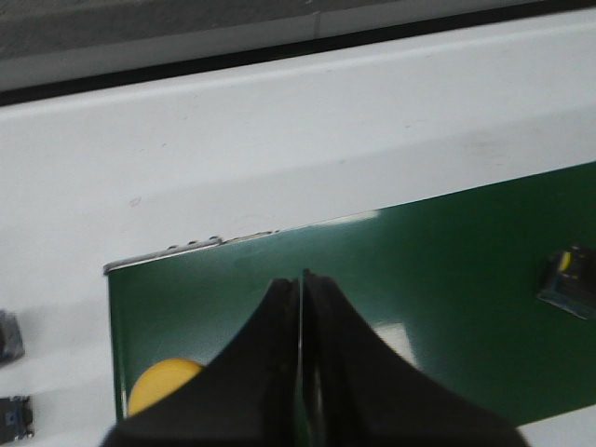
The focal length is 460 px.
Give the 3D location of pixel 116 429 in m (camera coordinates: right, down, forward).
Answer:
(-0.022, 0.027, 0.055)

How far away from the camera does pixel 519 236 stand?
30.2cm

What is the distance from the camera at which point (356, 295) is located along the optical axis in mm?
292

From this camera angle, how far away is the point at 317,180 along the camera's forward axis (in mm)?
389

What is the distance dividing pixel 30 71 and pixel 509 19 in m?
0.443

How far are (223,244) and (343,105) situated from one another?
185mm

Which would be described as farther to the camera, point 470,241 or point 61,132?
point 61,132

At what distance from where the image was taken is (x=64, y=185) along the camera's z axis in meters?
0.392

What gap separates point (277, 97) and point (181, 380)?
27.9 centimetres

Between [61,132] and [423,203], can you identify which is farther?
[61,132]

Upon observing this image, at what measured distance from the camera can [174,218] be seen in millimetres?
379

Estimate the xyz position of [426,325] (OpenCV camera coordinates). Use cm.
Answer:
(8.0, 7.6, 28.5)

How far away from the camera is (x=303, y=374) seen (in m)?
0.112

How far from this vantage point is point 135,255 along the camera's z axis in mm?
369

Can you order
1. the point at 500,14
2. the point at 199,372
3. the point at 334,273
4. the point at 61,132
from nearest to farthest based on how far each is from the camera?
the point at 199,372, the point at 334,273, the point at 61,132, the point at 500,14

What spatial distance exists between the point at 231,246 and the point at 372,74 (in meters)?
0.224

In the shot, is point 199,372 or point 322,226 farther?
point 322,226

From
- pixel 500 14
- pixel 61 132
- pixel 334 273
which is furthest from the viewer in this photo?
pixel 500 14

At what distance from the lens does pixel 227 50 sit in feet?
1.377

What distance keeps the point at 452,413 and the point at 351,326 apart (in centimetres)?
3.1

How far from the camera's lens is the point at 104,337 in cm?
35.0

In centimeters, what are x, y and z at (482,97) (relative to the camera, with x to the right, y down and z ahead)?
(16.6, -9.5, 41.6)

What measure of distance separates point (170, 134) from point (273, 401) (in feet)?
1.212
